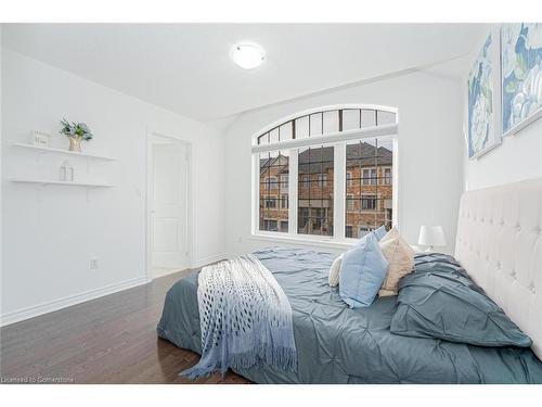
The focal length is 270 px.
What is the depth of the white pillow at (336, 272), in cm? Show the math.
Opposite edges: (340, 254), (334, 286)
Physical size ≈ 23.0 cm
Apparent size = √((340 - 334)² + (286 - 254)²) = 33 px
Depth = focal length × physical size / apparent size = 270 × 23.0 / 33 = 188.2 cm
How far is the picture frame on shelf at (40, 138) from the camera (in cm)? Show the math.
Opposite edges: (31, 138), (50, 138)
Physical size ≈ 18.5 cm
Apparent size = 50 - 31 = 19 px
Depth = focal length × physical size / apparent size = 270 × 18.5 / 19 = 262.9 cm
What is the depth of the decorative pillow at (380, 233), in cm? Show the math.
Opposite edges: (375, 237), (389, 225)
Physical size ≈ 14.9 cm
Apparent size = √((389 - 375)² + (237 - 225)²) = 18 px
Depth = focal length × physical size / apparent size = 270 × 14.9 / 18 = 223.5 cm
